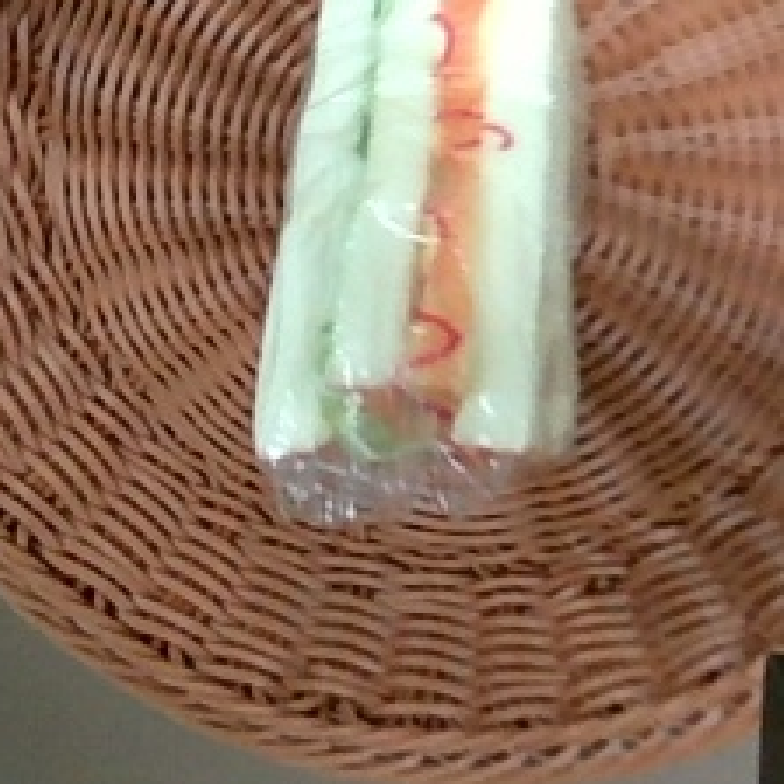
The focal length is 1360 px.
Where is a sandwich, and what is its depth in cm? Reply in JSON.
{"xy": [421, 183], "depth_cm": 24.6}
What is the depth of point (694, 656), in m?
0.320
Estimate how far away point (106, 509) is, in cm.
34.7
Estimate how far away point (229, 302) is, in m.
0.350
